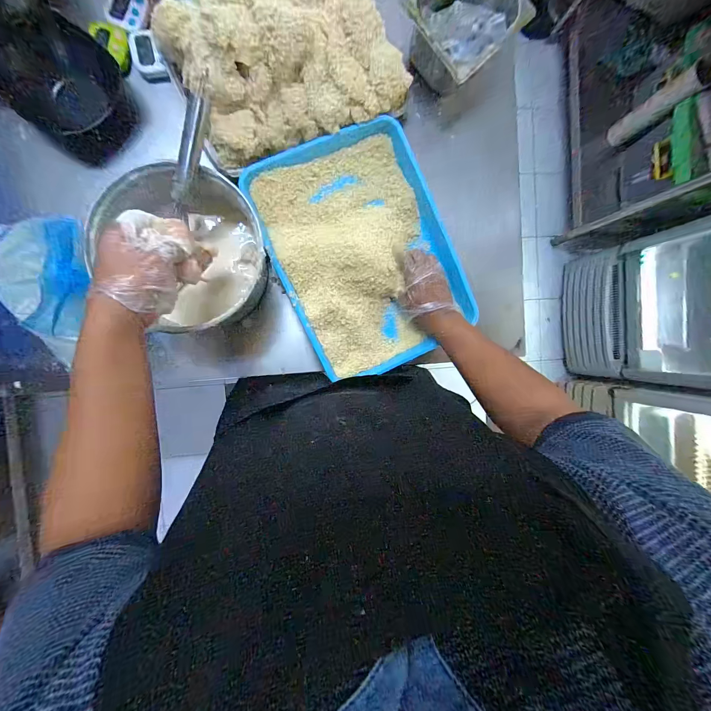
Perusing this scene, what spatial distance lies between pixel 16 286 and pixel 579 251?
5.809 feet

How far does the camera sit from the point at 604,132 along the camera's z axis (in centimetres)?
135.8

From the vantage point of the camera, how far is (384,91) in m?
0.53

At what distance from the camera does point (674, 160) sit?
1.15 meters

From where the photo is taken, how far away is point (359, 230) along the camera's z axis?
544mm

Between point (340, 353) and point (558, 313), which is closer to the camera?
point (340, 353)

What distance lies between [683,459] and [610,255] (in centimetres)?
78.0

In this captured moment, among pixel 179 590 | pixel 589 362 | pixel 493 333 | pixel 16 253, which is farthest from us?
pixel 589 362

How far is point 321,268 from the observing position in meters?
0.55

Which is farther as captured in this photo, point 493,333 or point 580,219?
point 580,219

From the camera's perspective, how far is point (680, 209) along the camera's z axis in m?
1.07

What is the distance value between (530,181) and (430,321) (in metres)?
1.44

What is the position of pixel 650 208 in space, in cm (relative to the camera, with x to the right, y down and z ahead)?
(107.8, -53.5, 114.0)

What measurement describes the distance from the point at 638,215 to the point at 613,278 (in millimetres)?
234

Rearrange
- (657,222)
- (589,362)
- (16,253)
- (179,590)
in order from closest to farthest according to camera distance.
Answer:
(179,590) → (16,253) → (657,222) → (589,362)

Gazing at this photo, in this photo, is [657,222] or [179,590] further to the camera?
[657,222]

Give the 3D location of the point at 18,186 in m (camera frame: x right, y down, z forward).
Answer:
(-0.708, -0.355, 0.656)

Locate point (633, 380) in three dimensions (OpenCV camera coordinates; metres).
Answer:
(1.073, 0.098, 1.208)

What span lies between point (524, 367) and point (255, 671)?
44.5 centimetres

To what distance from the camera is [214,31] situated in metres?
0.43

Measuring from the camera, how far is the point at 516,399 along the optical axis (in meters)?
0.43

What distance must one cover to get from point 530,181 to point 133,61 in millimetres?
1609

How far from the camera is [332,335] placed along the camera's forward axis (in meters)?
0.56
